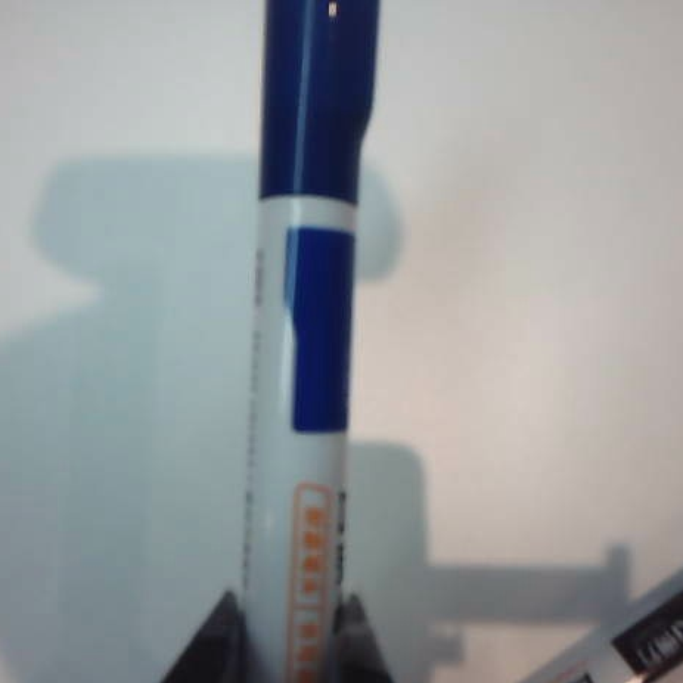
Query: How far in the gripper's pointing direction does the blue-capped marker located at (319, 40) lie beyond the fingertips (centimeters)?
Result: 1.9cm
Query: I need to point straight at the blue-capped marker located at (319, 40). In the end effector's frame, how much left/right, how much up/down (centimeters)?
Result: 0.5cm right, 7.4cm up
